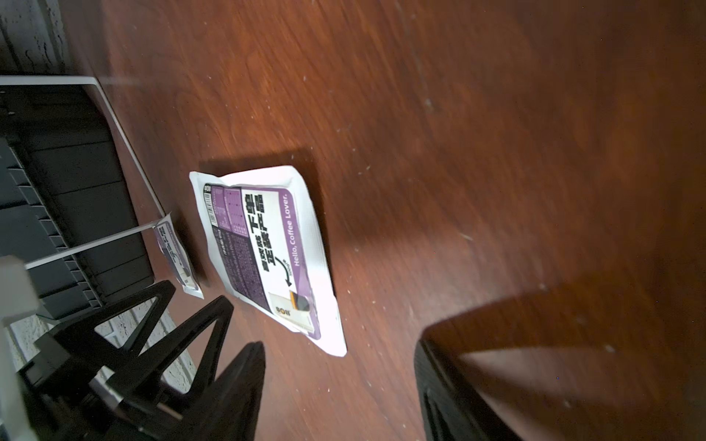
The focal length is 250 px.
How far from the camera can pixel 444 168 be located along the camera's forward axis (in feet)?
0.224

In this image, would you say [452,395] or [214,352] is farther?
[214,352]

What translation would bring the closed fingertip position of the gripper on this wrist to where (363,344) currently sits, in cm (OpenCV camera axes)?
(1.0, 0.6, 2.2)

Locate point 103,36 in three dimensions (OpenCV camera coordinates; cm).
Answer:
(-22.5, -15.8, 23.3)

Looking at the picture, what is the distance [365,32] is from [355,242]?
0.215 ft

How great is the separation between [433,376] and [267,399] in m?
0.244

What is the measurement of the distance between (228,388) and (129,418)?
0.139 m

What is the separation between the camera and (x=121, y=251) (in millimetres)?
467

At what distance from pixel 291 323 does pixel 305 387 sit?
0.226 ft

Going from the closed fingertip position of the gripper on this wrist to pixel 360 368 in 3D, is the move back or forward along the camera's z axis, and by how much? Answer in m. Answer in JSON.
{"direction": "forward", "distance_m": 0.030}

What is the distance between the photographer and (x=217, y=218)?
6.54 inches

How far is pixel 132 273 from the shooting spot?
1.679ft

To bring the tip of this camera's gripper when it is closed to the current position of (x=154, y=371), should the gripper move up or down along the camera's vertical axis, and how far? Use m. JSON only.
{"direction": "down", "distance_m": 0.044}

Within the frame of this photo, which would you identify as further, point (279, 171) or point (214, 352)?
point (214, 352)

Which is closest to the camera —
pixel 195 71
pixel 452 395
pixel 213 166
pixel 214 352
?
pixel 452 395

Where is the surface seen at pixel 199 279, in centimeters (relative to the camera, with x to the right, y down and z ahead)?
(-16.2, 6.8, 28.3)

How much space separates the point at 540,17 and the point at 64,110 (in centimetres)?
52.4

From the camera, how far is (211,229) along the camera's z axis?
181 millimetres

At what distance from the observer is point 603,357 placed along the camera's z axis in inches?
2.28

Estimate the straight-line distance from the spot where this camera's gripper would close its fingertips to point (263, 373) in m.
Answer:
0.032

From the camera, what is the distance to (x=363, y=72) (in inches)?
2.94

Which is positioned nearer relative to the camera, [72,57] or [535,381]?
[535,381]

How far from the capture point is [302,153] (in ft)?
0.338

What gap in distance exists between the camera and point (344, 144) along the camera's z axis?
8.7 cm

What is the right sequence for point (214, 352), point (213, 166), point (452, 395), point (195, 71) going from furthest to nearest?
point (214, 352)
point (213, 166)
point (195, 71)
point (452, 395)

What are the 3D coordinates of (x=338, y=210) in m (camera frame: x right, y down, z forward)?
(-0.001, -0.002, 0.099)

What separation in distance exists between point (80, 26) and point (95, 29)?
6.7cm
